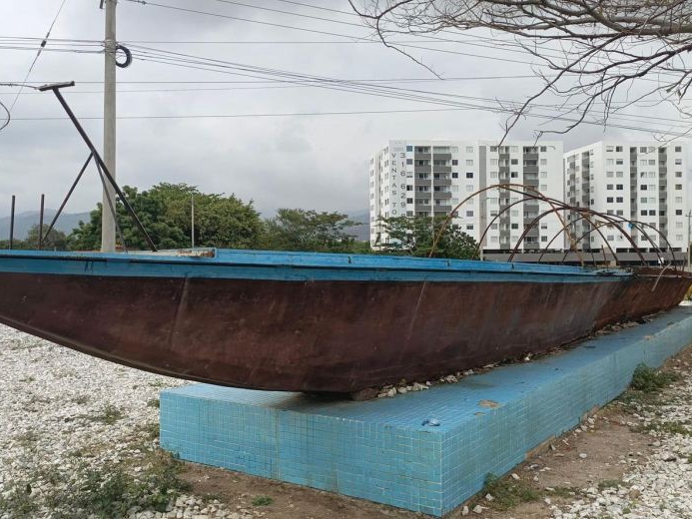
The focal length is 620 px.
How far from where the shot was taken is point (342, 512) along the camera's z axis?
3.95 meters

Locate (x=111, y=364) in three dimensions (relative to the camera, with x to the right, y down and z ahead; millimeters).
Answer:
(-3710, 1667, 9646)

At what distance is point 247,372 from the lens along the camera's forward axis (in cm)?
387

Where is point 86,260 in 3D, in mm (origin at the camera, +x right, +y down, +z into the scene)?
(-1360, 8, 3188)

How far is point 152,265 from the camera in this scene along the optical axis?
3.33 m

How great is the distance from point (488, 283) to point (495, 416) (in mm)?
1280

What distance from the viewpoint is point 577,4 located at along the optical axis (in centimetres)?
552

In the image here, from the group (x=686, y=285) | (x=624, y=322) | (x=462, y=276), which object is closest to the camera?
(x=462, y=276)

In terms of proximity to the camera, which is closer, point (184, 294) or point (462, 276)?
point (184, 294)

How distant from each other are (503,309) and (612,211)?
64682mm

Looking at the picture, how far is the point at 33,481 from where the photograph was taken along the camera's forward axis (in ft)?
14.6

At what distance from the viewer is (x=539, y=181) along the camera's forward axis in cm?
6160

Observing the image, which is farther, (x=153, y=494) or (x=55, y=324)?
(x=153, y=494)

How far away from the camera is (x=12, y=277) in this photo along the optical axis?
3.08 meters

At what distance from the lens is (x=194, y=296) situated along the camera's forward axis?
3.52 metres

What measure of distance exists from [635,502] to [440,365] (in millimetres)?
1698

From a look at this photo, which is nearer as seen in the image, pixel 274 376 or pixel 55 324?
pixel 55 324

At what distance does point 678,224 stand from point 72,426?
2669 inches

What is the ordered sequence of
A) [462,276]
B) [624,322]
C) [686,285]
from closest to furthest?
[462,276] < [624,322] < [686,285]

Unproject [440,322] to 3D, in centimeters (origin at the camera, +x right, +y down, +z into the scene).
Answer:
(74, 50, 498)

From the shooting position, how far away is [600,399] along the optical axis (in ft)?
22.0

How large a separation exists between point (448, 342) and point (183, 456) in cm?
237

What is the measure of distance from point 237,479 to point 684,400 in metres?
5.29
